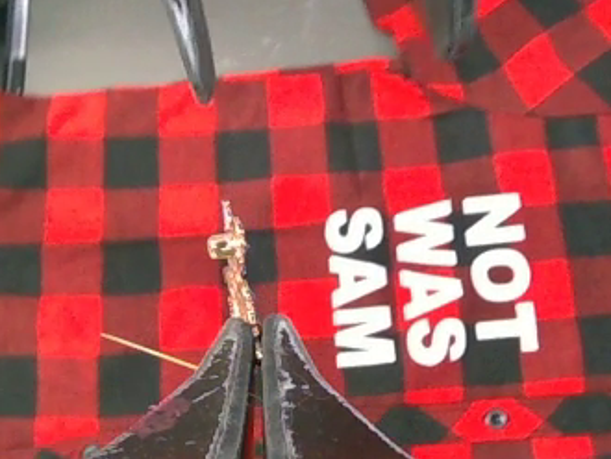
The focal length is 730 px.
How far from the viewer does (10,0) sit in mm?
533

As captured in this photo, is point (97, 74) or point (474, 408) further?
point (97, 74)

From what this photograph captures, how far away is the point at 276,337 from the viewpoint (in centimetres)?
13.0

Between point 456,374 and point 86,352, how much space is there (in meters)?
0.237

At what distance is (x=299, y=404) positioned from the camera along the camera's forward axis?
99mm

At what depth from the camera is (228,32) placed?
1.745 ft

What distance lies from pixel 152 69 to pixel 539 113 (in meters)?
0.275

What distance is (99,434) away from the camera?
1.473 feet

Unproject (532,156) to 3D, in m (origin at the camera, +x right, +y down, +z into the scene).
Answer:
(0.154, -0.050, 0.500)

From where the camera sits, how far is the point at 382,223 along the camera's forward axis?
48.5 cm

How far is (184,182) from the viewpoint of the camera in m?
0.497

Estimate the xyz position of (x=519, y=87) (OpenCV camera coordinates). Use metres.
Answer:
(0.149, -0.099, 0.511)

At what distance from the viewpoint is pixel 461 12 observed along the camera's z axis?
15.2 cm

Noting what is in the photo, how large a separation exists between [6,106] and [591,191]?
410mm

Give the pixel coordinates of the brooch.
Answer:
(234, 258)

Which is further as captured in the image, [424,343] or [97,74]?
[97,74]

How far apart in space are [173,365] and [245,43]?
23.6 centimetres
